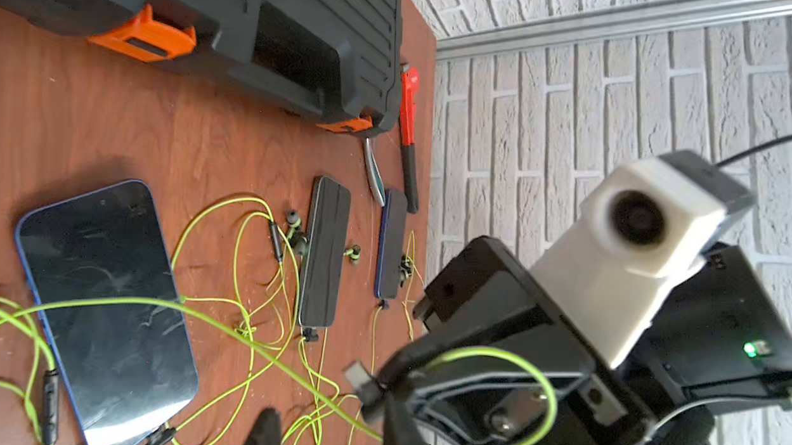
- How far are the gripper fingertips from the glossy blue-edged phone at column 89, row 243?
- 0.198 metres from the fingertips.
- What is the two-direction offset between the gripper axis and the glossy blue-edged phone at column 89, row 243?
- Shift 0.137 metres to the left and 0.051 metres down.
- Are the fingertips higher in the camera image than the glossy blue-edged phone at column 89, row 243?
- No.
